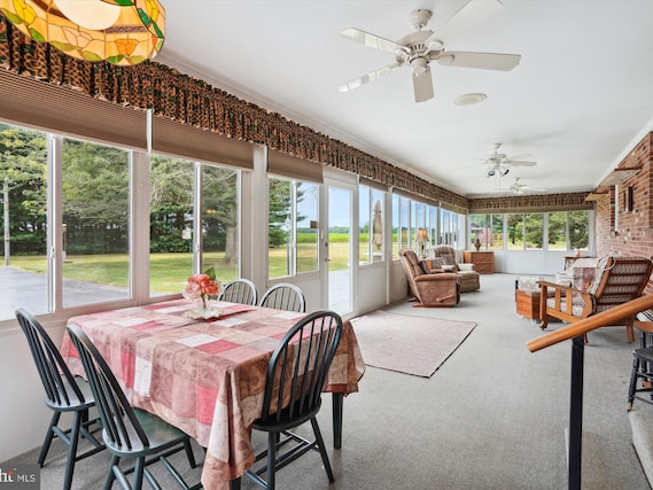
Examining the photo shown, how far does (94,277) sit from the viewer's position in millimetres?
2467

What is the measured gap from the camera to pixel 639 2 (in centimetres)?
205

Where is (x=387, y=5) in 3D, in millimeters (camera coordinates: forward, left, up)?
(2082, -353, 1393)

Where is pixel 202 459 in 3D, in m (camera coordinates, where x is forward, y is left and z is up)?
(2.03, 0.70, -1.21)

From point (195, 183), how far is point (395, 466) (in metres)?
2.58

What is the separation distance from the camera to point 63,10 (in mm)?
1095

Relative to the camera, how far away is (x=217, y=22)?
2.25 m

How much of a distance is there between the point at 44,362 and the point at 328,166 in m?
3.58

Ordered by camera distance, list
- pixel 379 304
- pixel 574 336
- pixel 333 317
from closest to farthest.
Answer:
pixel 574 336 → pixel 333 317 → pixel 379 304

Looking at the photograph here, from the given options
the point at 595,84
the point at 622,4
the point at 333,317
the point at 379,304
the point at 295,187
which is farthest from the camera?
the point at 379,304

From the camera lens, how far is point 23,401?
6.85 feet

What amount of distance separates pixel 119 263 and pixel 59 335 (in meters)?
0.58

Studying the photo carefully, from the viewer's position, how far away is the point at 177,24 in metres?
2.27

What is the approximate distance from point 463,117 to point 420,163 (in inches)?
102

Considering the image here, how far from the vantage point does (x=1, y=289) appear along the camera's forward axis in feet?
6.84

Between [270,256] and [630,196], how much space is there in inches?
213

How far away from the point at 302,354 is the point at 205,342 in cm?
46

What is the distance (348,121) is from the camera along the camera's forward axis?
4.22m

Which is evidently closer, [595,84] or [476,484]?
[476,484]

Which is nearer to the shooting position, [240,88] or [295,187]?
[240,88]

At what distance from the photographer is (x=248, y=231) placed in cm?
353

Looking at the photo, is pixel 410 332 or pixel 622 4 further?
pixel 410 332

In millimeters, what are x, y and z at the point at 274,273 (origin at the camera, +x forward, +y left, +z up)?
(3909, 562, -311)
